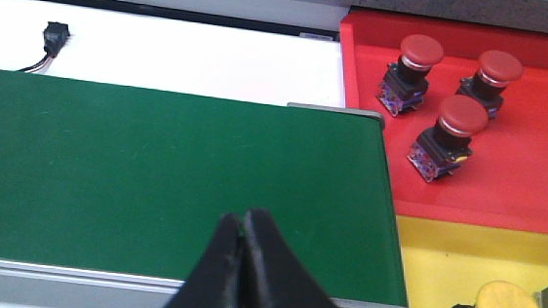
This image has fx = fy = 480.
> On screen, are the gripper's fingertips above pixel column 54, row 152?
no
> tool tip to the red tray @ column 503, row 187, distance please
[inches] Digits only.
15.3
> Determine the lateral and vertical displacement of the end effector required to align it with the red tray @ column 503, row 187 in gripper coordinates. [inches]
right: 9.0, down: 5.4
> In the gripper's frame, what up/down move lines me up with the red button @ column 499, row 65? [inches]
down: 1.3
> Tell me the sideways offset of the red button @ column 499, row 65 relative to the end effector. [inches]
right: 8.7
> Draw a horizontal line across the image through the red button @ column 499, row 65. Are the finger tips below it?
yes
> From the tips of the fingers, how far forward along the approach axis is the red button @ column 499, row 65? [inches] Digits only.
12.4
